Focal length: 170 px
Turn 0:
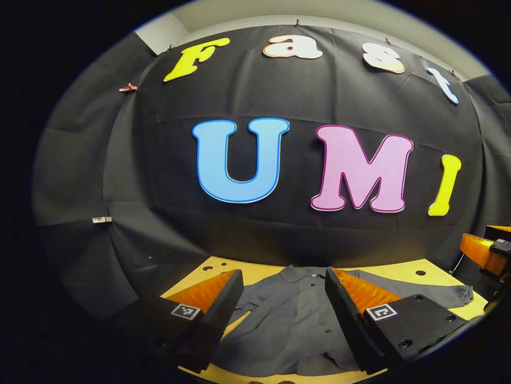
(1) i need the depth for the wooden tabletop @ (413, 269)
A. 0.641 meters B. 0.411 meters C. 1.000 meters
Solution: B
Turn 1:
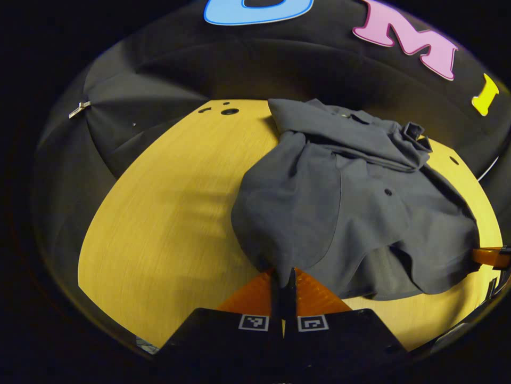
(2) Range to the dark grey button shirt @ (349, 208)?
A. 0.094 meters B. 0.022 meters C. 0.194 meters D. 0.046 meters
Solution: C
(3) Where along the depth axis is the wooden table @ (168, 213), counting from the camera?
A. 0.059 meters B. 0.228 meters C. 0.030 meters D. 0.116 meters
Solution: B
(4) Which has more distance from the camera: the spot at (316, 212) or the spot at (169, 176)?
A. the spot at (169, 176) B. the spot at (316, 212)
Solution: A
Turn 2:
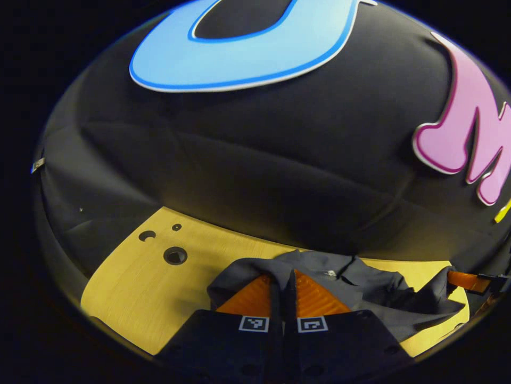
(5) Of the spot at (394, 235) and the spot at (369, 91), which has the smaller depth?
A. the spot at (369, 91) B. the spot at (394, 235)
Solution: A
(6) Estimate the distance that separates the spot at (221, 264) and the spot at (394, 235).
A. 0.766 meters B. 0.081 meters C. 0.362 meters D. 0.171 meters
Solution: C
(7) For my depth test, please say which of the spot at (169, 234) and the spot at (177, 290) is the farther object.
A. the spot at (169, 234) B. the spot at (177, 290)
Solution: A
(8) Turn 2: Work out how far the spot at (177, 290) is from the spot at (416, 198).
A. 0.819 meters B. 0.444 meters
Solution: B
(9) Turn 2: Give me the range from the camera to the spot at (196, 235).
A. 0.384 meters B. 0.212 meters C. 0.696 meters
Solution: A
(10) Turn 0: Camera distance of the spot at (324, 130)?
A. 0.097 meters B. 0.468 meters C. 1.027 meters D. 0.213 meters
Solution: B
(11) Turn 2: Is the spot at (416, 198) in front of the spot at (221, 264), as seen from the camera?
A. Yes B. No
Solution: A
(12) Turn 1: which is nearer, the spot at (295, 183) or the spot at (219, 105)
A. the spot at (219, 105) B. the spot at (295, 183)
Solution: B
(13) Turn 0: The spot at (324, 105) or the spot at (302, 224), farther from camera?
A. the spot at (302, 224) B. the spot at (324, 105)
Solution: A
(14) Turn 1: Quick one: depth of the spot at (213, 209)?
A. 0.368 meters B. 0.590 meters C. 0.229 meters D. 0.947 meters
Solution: C
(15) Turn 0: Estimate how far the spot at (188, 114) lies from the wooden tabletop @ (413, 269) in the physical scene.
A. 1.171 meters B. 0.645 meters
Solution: A
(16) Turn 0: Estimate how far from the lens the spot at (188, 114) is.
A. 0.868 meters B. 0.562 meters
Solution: B
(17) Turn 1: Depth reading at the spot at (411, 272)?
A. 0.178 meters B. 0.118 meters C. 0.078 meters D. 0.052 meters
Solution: B
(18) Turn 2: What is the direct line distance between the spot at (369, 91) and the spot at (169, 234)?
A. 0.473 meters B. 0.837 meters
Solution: A
